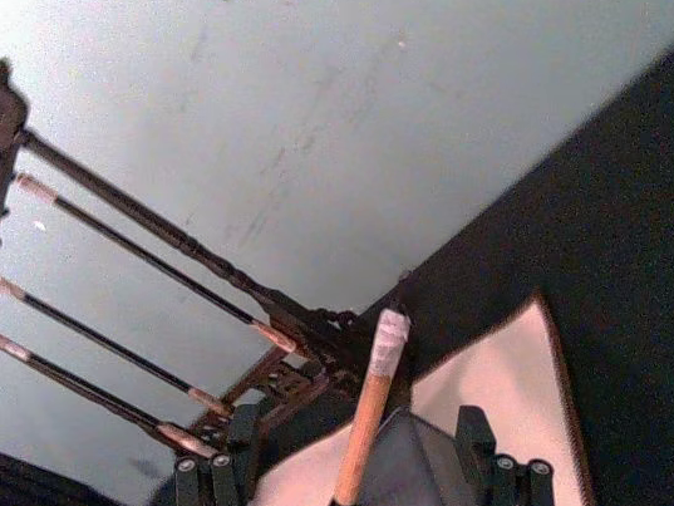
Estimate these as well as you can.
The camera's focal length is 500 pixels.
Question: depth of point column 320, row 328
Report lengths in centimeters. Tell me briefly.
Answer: Along the camera's viewing axis, point column 320, row 328 is 36.6 centimetres out.

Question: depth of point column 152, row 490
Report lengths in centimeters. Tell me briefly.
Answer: Along the camera's viewing axis, point column 152, row 490 is 98.9 centimetres out.

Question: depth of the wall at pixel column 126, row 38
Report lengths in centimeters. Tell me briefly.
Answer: Along the camera's viewing axis, the wall at pixel column 126, row 38 is 42.1 centimetres out.

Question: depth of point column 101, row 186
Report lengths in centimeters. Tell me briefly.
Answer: Along the camera's viewing axis, point column 101, row 186 is 32.0 centimetres out.

